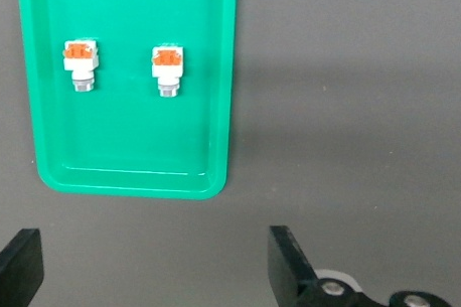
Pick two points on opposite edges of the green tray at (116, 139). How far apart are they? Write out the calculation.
Physical size ≈ 26.4 cm
Edge pixels: (26, 68), (231, 72)
Size in pixels = sqrt((231 - 26)^2 + (72 - 68)^2) = 205 px
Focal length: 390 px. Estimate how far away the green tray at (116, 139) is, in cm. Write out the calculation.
Distance from the camera = focal length * physical size / size in pixels = 390 * 26.4 / 205 = 50.2 cm
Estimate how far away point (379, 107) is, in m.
0.512
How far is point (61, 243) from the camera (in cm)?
61.8
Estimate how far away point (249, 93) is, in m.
0.520
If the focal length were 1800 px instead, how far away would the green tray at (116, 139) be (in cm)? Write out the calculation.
Distance from the camera = focal length * physical size / size in pixels = 1800 * 26.4 / 205 = 231.8 cm
